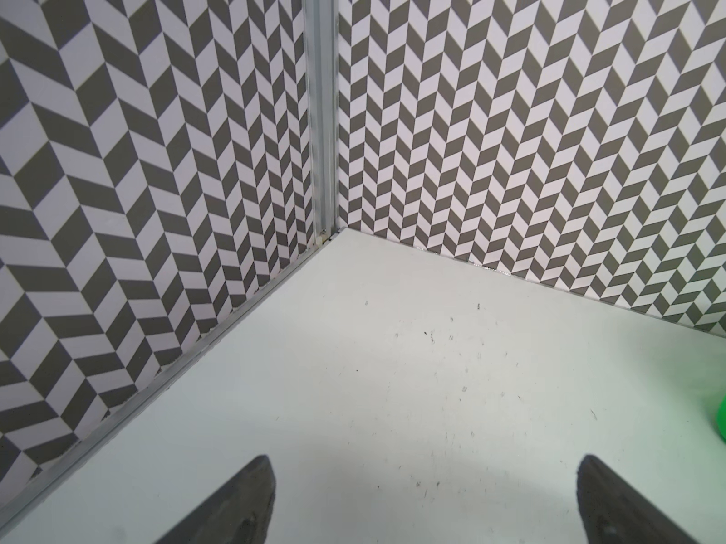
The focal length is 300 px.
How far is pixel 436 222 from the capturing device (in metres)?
0.516

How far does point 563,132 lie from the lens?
382mm

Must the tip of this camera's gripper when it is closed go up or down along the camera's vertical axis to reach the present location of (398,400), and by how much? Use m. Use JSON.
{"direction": "down", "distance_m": 0.055}

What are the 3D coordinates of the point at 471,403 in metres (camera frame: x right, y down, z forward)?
(0.105, 0.119, 0.272)

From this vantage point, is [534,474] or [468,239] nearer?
[534,474]

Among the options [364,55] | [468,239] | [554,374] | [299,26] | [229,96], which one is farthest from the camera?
[468,239]

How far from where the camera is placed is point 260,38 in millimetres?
360

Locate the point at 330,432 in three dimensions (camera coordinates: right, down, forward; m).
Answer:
(-0.025, 0.124, 0.249)

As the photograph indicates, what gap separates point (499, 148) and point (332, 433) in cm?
40.9

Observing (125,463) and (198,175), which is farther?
(198,175)

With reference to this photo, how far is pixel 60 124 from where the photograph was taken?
234 mm

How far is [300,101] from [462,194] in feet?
0.849

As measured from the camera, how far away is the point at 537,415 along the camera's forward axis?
0.863 ft

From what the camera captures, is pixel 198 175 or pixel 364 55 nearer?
pixel 198 175

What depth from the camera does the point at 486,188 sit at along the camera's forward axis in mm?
457

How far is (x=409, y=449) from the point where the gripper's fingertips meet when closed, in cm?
16.9

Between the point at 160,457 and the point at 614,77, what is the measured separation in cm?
57.5

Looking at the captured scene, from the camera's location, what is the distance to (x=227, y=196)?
1.205 ft

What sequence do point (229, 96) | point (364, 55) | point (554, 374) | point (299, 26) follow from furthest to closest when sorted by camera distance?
1. point (364, 55)
2. point (299, 26)
3. point (229, 96)
4. point (554, 374)

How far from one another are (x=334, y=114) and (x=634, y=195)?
0.444 meters

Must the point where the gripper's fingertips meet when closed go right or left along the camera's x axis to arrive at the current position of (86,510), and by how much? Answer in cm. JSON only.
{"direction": "left", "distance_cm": 18.5}

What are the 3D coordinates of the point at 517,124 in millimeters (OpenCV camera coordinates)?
(216, -190, 404)

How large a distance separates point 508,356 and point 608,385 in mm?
115

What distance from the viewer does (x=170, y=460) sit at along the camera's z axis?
0.777 feet

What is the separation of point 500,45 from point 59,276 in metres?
0.482

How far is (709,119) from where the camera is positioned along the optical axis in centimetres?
30.7

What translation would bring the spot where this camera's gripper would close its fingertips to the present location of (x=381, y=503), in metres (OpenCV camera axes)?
(-0.003, 0.096, 0.117)
